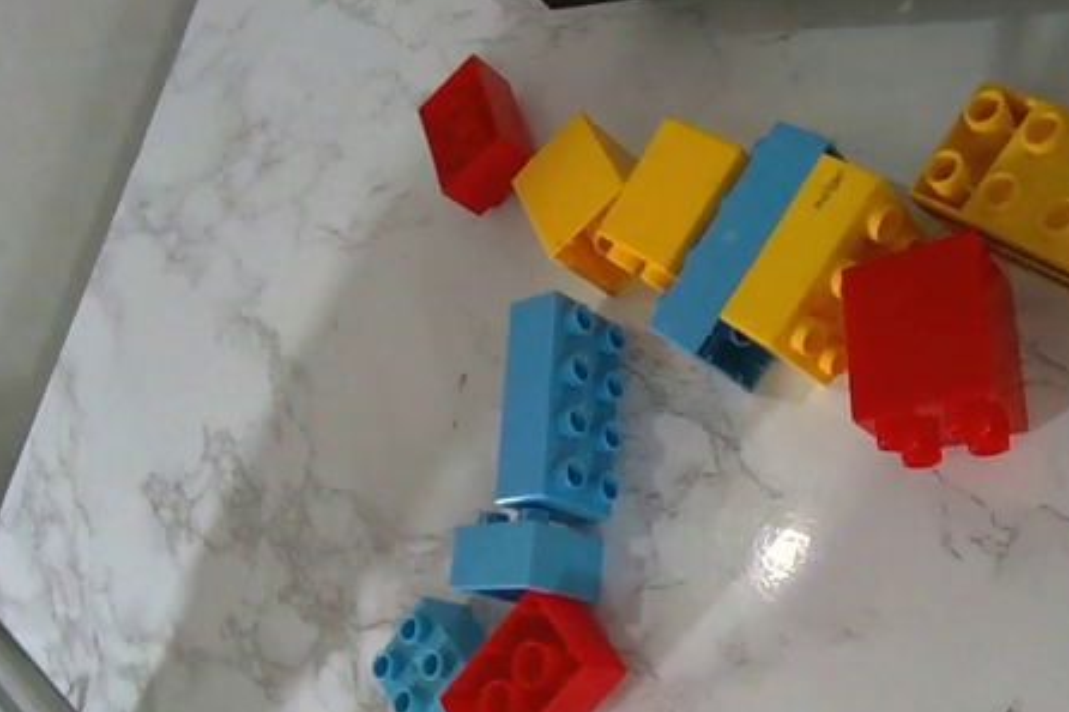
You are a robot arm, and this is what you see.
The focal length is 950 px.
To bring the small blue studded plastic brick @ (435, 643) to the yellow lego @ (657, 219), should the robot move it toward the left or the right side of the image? Right.
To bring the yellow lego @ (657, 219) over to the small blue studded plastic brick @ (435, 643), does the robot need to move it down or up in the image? Down.
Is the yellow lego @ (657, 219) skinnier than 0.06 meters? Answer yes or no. Yes.
